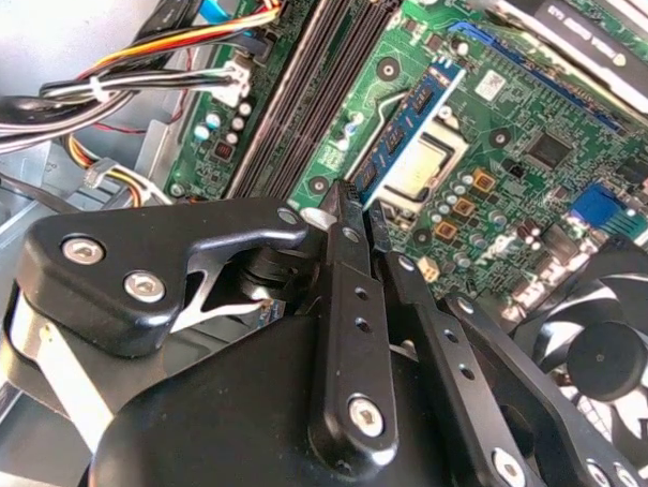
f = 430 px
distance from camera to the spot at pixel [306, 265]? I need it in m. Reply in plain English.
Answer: Seen from the camera, the spot at pixel [306, 265] lies at a depth of 0.118 metres.
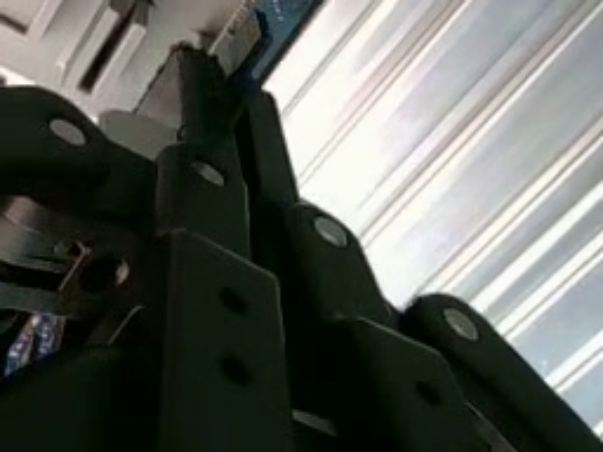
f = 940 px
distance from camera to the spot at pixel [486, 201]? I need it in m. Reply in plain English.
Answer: Seen from the camera, the spot at pixel [486, 201] lies at a depth of 0.384 metres.
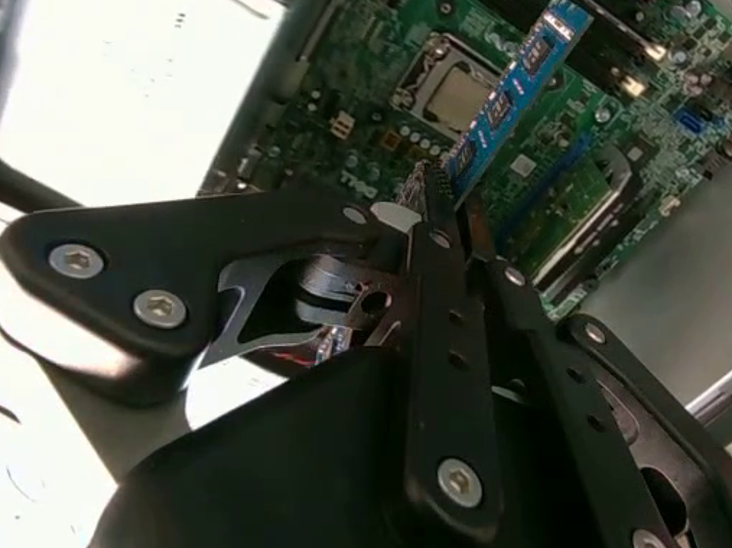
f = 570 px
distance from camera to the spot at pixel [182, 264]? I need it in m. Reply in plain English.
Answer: Seen from the camera, the spot at pixel [182, 264] lies at a depth of 0.086 metres.
